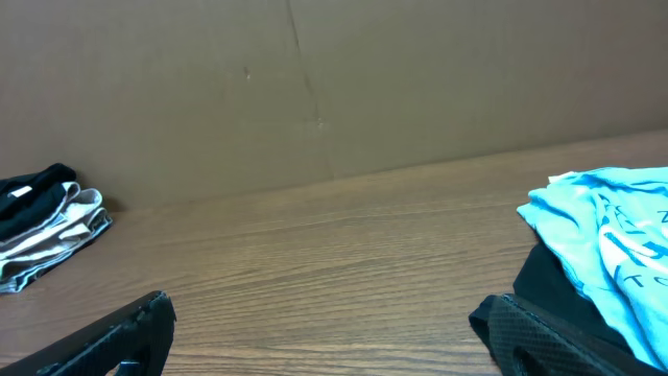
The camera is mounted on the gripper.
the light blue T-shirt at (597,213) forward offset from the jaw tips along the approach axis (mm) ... 220
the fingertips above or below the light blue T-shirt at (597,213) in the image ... below
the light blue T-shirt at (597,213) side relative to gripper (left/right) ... right
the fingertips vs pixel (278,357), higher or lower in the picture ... higher
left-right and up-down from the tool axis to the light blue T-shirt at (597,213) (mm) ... right 261 and down 90
